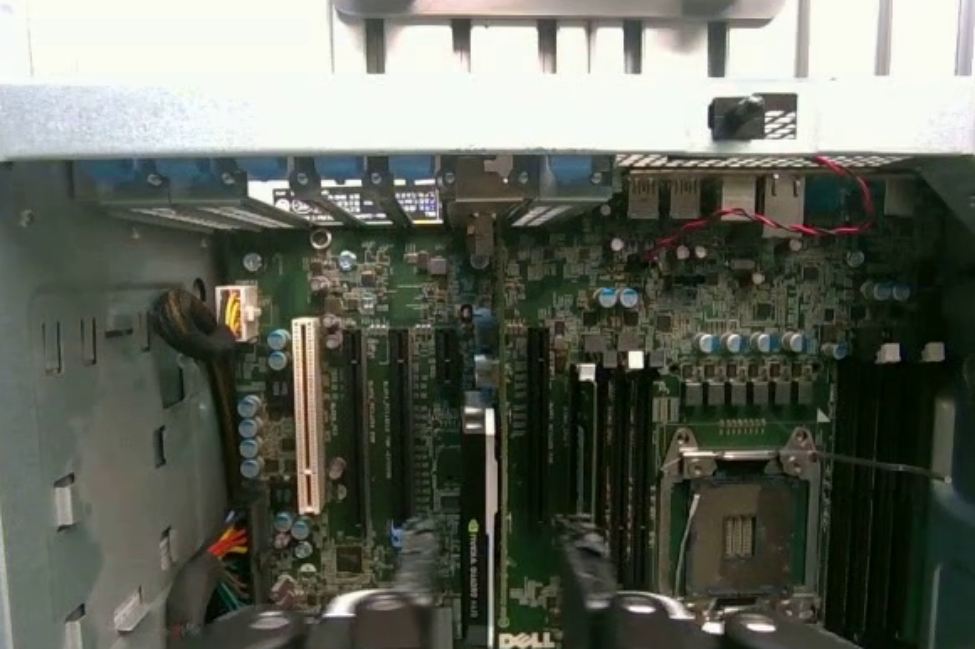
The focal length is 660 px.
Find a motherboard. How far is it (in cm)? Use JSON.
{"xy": [624, 367], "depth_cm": 29.0}
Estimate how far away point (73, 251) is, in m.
0.184
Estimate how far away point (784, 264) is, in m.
0.298
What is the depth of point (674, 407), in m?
0.303
